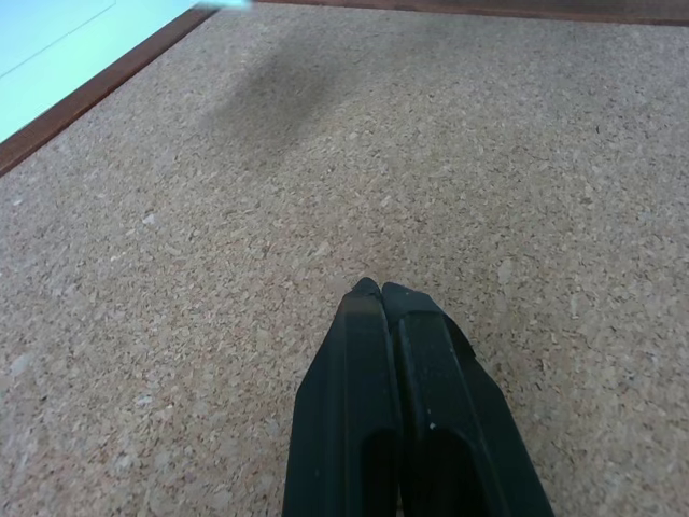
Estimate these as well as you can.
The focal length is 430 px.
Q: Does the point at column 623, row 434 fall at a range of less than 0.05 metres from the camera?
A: Nope
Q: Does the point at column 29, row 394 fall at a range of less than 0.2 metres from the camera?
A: Yep
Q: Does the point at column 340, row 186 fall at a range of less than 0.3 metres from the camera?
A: Yep
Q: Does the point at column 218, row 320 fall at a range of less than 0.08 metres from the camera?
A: Nope
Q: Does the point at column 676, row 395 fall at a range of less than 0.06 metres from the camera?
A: Nope
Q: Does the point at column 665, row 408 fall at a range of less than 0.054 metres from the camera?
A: Nope
